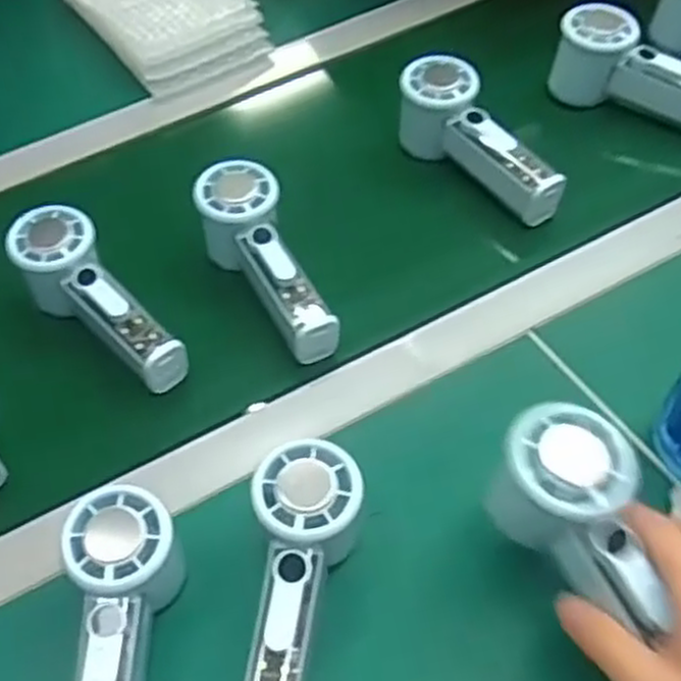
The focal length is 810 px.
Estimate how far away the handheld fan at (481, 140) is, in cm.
61.1
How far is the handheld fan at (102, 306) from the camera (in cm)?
54.8
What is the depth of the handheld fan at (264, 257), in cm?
56.4
